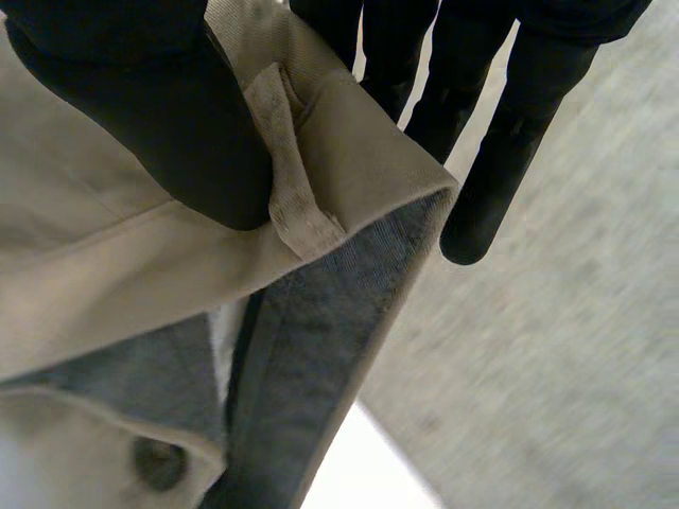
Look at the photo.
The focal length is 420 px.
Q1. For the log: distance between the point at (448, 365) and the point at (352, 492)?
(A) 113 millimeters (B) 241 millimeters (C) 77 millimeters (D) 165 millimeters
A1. B

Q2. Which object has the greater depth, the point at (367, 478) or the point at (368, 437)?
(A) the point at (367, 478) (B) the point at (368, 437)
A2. B

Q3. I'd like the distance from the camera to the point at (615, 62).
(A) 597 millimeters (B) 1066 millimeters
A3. A

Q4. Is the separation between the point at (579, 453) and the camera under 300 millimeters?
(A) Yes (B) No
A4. B

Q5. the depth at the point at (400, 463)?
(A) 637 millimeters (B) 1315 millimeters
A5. A

